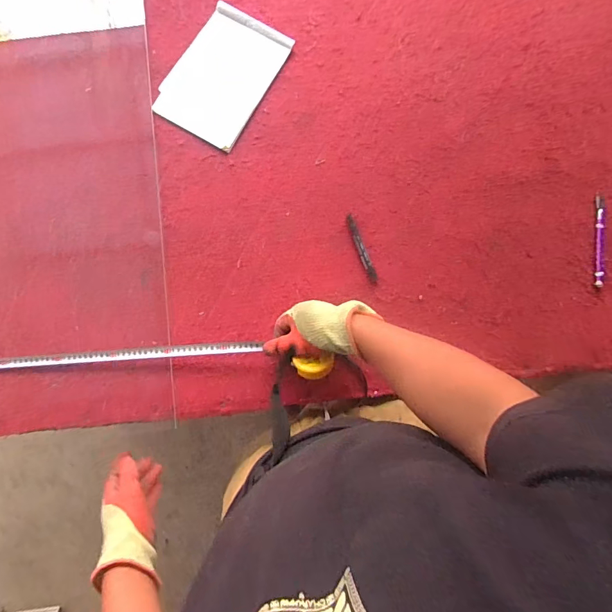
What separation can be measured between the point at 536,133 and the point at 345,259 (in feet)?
1.479

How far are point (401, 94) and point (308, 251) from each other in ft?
1.197

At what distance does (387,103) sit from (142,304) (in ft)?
1.985

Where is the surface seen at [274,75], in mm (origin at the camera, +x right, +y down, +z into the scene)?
(-63, -454, 740)

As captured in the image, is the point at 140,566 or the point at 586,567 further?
the point at 140,566

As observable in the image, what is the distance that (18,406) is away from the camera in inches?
26.26

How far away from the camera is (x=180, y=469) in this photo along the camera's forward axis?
1.510m

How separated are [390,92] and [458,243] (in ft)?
1.061

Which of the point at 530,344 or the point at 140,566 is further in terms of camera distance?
the point at 530,344

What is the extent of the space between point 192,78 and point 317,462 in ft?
2.367

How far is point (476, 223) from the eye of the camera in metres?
0.762

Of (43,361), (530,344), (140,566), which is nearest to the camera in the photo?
(140,566)

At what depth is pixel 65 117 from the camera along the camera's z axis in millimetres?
706

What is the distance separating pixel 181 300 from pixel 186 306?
0.047 ft

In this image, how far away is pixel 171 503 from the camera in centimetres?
150.0

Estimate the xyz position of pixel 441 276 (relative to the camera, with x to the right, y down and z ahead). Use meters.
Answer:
(0.242, -0.058, 0.747)

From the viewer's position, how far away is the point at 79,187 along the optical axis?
695 mm

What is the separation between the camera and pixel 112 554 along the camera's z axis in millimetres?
549

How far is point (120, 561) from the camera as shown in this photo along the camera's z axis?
54.2cm

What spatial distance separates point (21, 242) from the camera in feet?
2.256

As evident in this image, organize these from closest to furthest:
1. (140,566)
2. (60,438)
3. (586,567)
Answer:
(586,567), (140,566), (60,438)

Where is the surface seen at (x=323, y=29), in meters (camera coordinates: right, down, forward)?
(0.035, -0.559, 0.762)

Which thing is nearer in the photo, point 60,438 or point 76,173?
point 76,173
